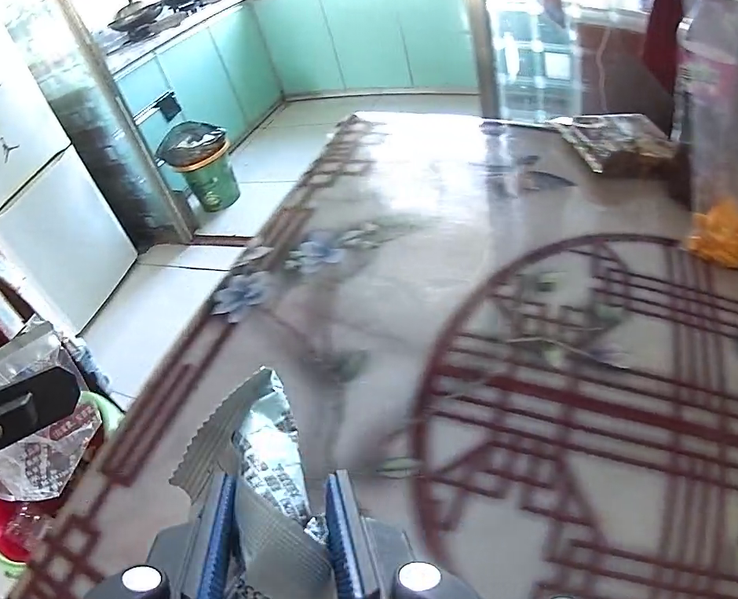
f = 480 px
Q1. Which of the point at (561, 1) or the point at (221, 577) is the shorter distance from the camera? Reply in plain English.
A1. Should be the point at (221, 577).

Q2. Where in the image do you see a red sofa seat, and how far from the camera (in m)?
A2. This image doesn't seem to have a red sofa seat in it.

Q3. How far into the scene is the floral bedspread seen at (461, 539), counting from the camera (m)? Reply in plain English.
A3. The camera can't see the floral bedspread from here.

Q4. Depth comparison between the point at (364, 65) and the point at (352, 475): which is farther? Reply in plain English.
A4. It would be the point at (364, 65).

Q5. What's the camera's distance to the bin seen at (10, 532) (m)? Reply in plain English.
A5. 0.42 m from the camera.

